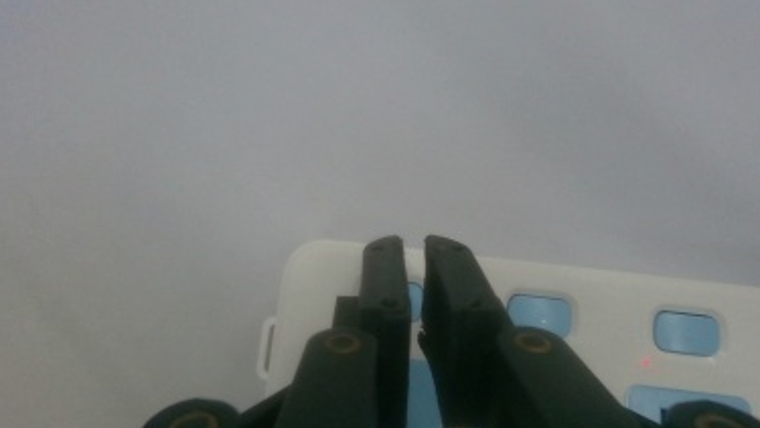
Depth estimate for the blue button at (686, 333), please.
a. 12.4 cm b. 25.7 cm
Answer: a
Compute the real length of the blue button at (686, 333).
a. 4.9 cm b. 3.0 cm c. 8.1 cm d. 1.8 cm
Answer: d
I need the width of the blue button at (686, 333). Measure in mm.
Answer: 11 mm
